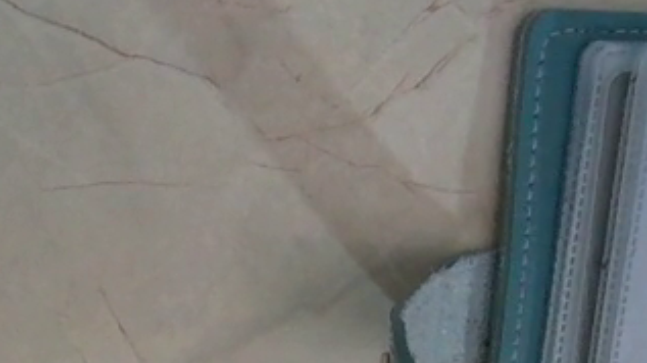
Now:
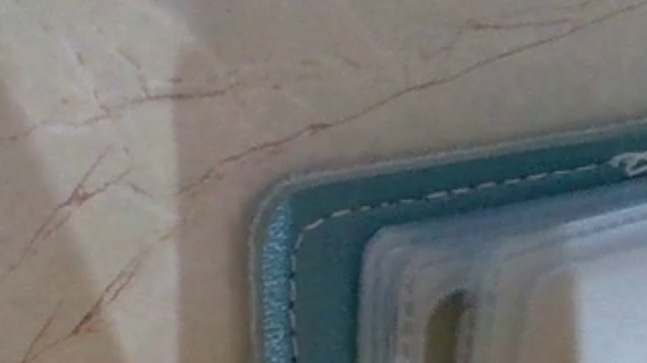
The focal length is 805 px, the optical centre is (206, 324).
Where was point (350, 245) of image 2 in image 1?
[573, 52]
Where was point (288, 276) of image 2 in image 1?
[539, 63]
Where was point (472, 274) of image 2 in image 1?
[636, 61]
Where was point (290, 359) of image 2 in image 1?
[529, 123]
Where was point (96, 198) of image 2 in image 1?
[441, 10]
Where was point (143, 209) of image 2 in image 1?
[462, 21]
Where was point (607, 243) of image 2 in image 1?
out of view
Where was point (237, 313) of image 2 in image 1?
[499, 96]
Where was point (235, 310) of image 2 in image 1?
[498, 94]
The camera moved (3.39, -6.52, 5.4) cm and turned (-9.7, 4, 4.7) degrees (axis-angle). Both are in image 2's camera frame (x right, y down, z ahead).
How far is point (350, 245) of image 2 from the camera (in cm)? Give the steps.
Match in image 1: (573, 52)
Lens distortion: small
Corrected for the turn = (573, 52) rotated by (9.7, -4, -4.7) degrees = (503, -129)
Parallax in y = -129 - 245 = -374 px
Pixels from centre = -129 - 324 = -453 px
Depth = (focal length * move down - pixels from centre * move ahead) / parallax = (805 * (-6.52) - (-453) * 5.4) / (-374) = (-5248.6 - (-2446.2)) / (-374) = -2802.4 / (-374) = 7.5 cm
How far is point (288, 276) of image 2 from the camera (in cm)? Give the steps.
Match in image 1: (539, 63)
Lens distortion: small
Corrected for the turn = (539, 63) rotated by (9.7, -4, -4.7) degrees = (468, -115)
Parallax in y = -115 - 276 = -391 px
Pixels from centre = -115 - 324 = -439 px
Depth = (focal length * move down - pixels from centre * move ahead) / parallax = (805 * (-6.52) - (-439) * 5.4) / (-391) = (-5248.6 - (-2370.6)) / (-391) = -2878 / (-391) = 7.4 cm
